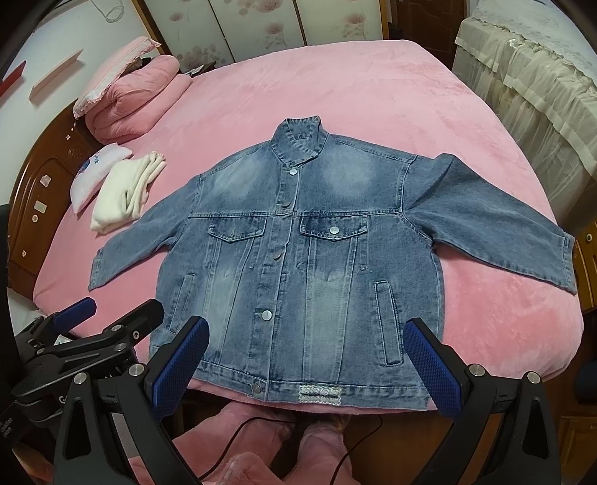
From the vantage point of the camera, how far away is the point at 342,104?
27.96 inches

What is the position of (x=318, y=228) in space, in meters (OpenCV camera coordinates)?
(0.043, -0.029, 0.497)

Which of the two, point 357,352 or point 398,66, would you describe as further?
point 398,66

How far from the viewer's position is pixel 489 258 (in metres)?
0.357

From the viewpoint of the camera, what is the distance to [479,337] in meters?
0.308

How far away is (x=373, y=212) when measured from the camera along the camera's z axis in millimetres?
487

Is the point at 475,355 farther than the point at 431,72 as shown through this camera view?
No

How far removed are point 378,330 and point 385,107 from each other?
2.269 ft

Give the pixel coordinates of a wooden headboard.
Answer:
(40, 199)

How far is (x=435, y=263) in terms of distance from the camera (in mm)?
399

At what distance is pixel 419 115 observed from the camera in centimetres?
61.0

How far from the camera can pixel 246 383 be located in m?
0.394

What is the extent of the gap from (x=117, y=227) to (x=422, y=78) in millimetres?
1458

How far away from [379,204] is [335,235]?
126mm

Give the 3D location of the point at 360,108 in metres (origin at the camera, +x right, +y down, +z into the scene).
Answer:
(0.209, -0.453, 0.680)

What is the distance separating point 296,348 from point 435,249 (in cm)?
33.4

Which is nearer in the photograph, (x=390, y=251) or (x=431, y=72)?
(x=390, y=251)

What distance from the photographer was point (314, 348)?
1.281 feet
